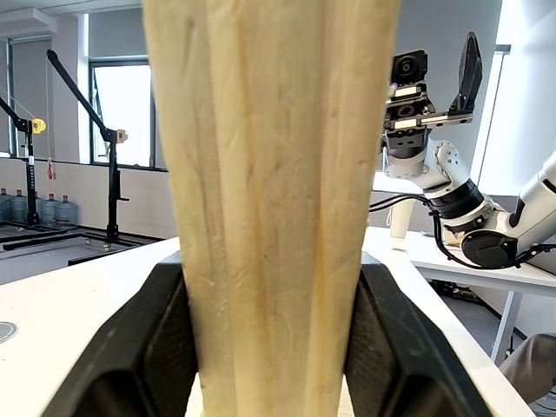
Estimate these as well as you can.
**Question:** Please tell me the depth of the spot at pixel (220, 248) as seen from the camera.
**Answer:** 5.9 cm

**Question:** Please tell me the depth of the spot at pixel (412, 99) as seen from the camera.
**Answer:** 28.2 cm

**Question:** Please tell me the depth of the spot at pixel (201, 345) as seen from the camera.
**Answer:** 7.2 cm

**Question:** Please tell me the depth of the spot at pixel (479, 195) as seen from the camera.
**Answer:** 36.8 cm

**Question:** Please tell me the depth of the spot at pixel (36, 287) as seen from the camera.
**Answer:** 40.7 cm

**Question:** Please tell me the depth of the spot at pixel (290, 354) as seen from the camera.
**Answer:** 7.0 cm

